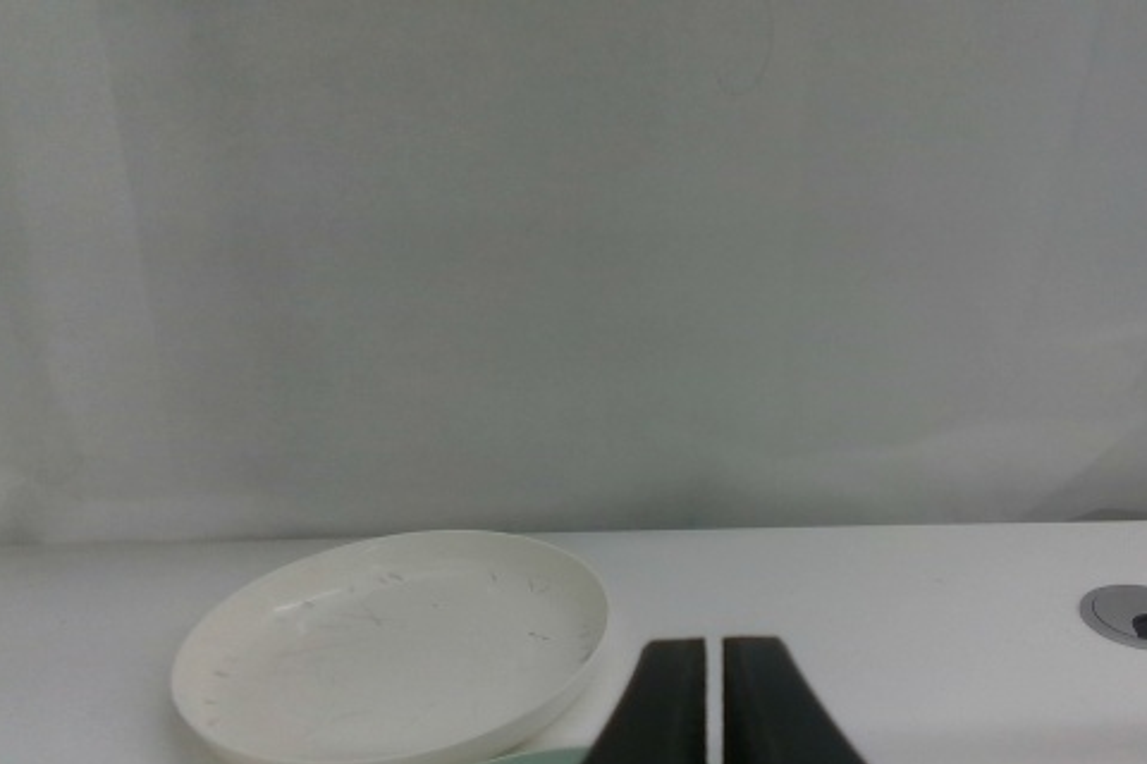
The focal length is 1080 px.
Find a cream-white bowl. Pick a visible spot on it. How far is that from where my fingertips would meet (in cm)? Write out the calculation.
Where the fingertips would meet: at (729, 726), depth ≈ 11.9 cm
Cream-white bowl: at (395, 655), depth ≈ 48.5 cm
Forward = object depth − fingertip depth = 48.5 − 11.9 = 36.6 cm
Right of the fingertips ≈ -12.7 cm
Down from the fingertips ≈ 6.7 cm
Distance = √(forward² + right² + down²) = √(36.6² + (-12.7)² + 6.7²) = 39.3 cm
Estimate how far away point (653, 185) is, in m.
0.548
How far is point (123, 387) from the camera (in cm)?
57.5
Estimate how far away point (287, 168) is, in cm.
53.9
